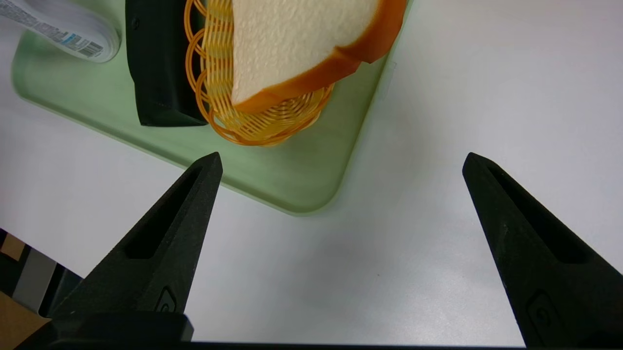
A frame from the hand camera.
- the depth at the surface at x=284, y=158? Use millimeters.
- 263 mm
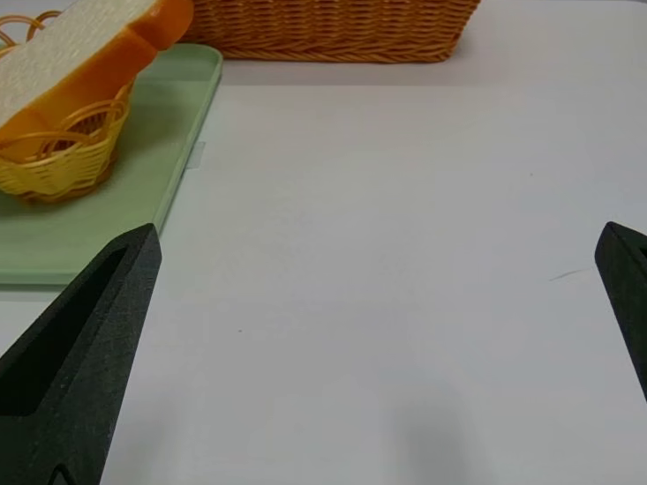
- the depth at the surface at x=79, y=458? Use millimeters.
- 79 mm
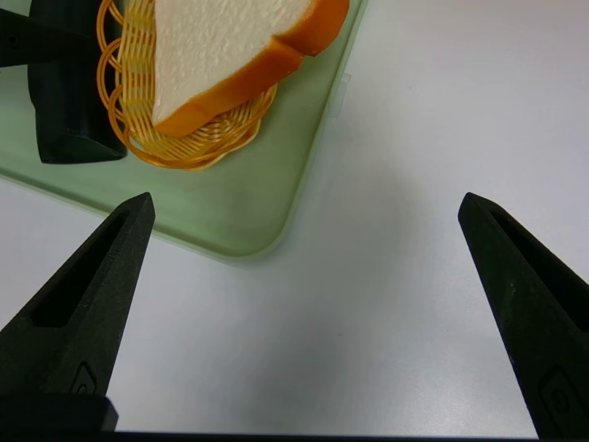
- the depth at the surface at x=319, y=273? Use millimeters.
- 245 mm
